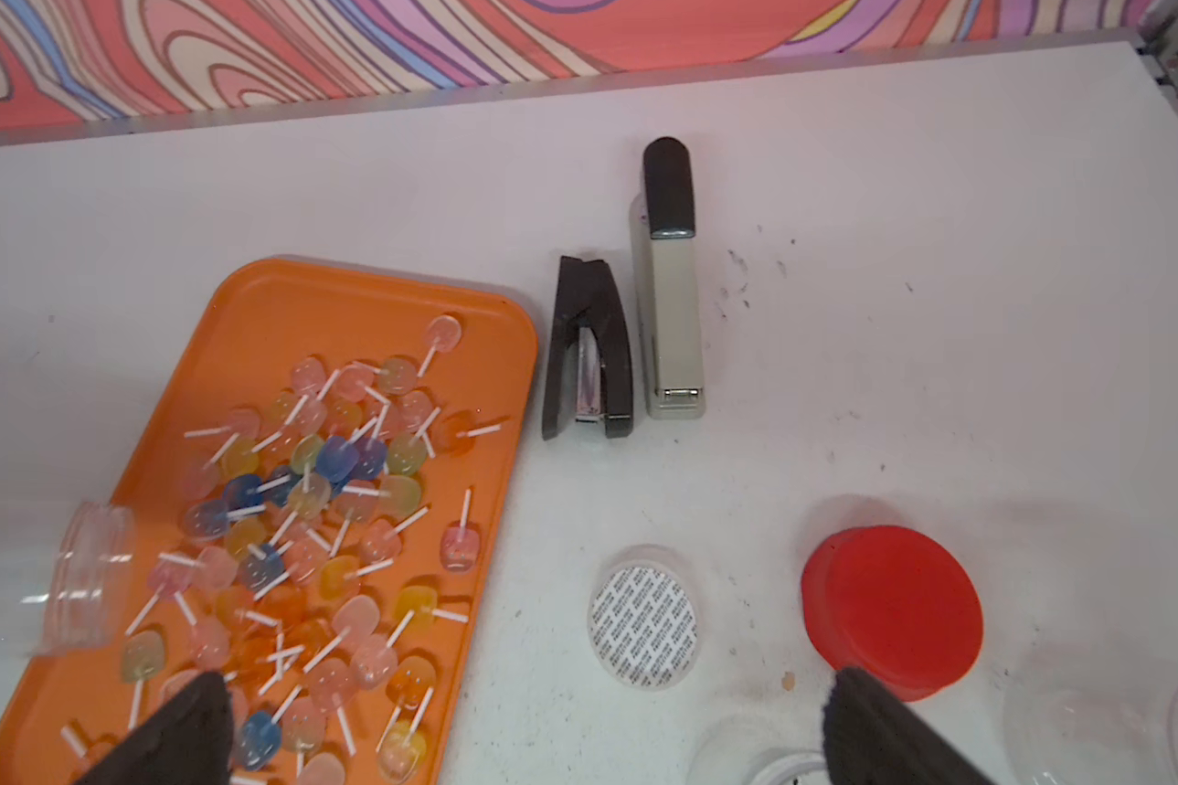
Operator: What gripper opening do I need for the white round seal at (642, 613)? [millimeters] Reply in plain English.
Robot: The span of the white round seal at (642, 613) from edge to edge is 54 millimeters.
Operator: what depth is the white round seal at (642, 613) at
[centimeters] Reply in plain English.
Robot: The range from the camera to the white round seal at (642, 613) is 30.9 centimeters.
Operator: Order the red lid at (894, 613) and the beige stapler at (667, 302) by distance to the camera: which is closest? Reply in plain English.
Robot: Out of the red lid at (894, 613) and the beige stapler at (667, 302), closest to the camera is the red lid.
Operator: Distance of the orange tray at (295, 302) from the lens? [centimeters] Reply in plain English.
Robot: The camera sees the orange tray at (295, 302) at a depth of 41.1 centimeters.
